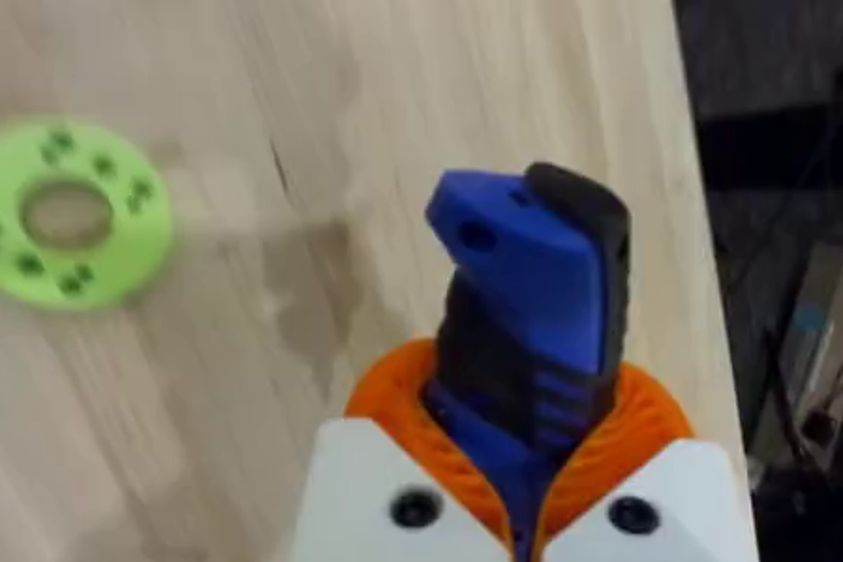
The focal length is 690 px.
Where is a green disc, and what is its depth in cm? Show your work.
Location: (61, 203)
Edge pixels: (61, 121), (61, 309)
Apparent size = 309 - 121 = 188 px
True size ~ 8.9 cm
Depth = focal length * true size / apparent size = 690 * 8.9 / 188 = 32.7 cm
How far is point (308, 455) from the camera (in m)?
0.421
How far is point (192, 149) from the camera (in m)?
0.360
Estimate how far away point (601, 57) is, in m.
0.494
